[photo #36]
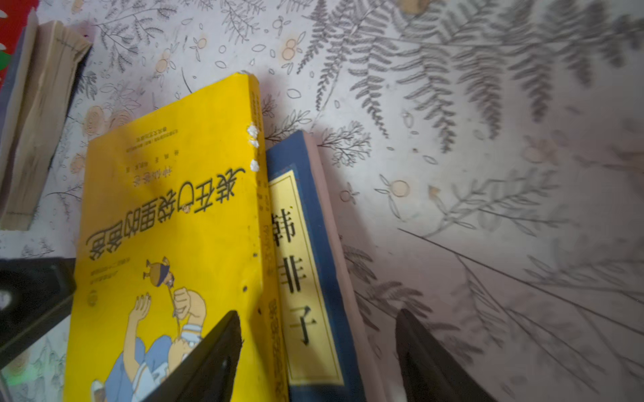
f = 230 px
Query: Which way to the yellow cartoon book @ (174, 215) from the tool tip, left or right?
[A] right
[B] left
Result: [B]
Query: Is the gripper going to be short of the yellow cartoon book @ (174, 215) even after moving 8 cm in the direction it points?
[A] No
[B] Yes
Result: [A]
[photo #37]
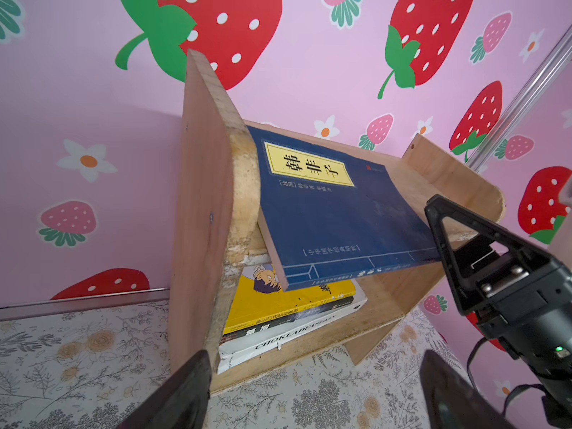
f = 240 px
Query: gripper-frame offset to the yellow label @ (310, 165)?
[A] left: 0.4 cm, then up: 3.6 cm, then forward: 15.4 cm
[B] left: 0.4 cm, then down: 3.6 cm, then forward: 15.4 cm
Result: [A]
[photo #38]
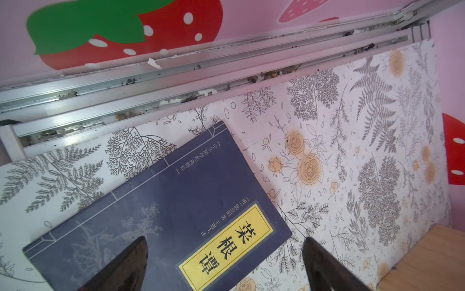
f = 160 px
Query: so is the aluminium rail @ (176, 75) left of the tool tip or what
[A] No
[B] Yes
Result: [B]
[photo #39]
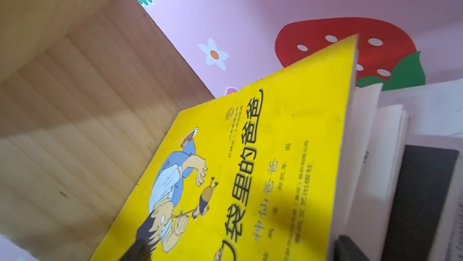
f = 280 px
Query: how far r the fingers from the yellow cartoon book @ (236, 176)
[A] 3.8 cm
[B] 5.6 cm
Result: [B]
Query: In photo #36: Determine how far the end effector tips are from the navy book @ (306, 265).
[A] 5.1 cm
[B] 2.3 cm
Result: [B]
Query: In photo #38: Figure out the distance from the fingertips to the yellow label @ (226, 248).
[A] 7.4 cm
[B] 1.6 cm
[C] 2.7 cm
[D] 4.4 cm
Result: [A]
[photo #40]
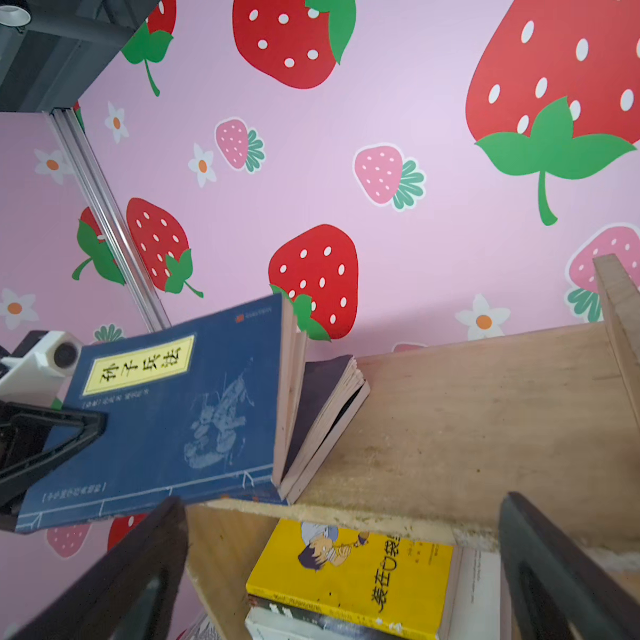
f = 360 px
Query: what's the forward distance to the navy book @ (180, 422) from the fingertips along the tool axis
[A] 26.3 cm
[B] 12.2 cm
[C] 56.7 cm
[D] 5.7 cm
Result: [B]
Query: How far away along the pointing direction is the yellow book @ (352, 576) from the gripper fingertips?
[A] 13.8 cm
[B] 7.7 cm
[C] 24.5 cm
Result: [A]
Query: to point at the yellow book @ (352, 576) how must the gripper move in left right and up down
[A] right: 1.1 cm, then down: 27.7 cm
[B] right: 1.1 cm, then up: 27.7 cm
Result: [A]
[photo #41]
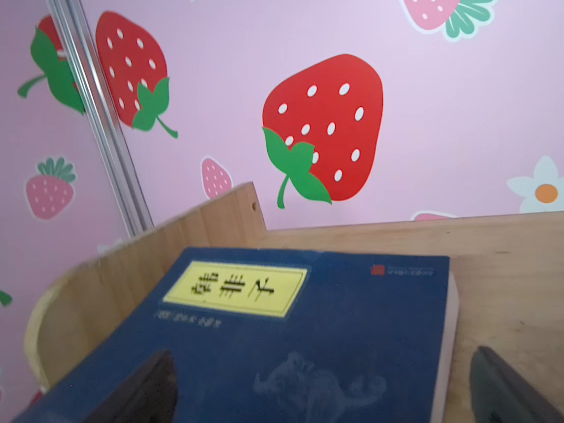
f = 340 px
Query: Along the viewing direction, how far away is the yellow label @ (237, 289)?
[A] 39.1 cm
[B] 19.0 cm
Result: [B]
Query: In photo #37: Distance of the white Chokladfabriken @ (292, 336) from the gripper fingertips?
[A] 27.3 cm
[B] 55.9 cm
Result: [A]
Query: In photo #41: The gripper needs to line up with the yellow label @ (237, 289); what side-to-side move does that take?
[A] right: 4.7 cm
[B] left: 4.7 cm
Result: [B]
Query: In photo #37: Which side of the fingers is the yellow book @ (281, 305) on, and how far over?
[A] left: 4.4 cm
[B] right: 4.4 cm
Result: [A]
